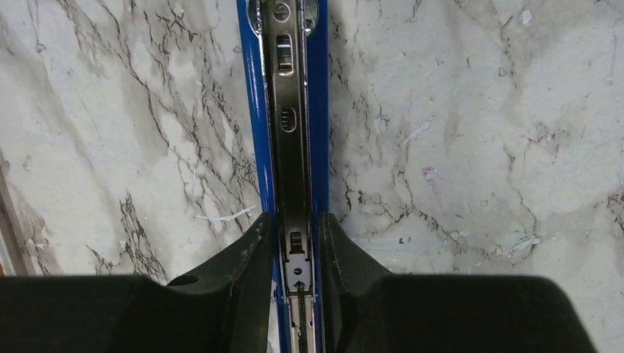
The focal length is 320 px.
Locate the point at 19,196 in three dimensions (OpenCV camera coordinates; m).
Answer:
(-0.213, 0.012, 0.227)

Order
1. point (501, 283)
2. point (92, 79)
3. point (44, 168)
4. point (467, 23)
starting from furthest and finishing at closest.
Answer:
point (44, 168), point (92, 79), point (467, 23), point (501, 283)

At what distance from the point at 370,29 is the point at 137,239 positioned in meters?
0.19

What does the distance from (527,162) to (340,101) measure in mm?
92

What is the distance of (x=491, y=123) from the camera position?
0.476 feet

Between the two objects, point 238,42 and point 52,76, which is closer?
point 238,42

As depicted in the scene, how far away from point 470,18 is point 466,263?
116 millimetres

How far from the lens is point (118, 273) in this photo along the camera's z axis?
22.0 centimetres

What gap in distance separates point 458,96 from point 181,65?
14.5 cm

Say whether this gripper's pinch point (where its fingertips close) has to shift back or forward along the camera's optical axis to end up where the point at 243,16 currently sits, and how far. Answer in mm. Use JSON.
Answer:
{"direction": "back", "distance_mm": 19}

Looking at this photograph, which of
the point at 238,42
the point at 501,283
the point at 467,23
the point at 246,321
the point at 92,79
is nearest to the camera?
the point at 501,283

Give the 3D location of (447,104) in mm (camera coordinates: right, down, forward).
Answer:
(62, -35, 148)

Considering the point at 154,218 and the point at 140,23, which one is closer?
the point at 140,23

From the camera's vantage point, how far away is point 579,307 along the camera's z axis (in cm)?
15.3

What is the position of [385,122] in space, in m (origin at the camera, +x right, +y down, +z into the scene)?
(0.034, -0.028, 0.156)

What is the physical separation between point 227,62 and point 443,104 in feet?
0.37

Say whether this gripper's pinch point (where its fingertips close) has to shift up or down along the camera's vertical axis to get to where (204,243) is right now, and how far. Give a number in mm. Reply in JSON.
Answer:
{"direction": "down", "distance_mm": 21}

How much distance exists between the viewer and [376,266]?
0.280 feet

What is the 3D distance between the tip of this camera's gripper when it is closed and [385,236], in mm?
50

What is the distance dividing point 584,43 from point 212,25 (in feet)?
0.56

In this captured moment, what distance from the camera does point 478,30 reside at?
0.14 metres

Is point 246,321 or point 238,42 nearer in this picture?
point 246,321

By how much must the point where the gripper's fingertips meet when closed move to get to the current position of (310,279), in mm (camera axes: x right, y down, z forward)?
(5, 28, 0)

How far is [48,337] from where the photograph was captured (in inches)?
1.18

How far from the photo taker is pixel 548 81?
0.14 metres

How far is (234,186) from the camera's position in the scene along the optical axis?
0.602 feet

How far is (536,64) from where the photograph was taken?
5.36 inches
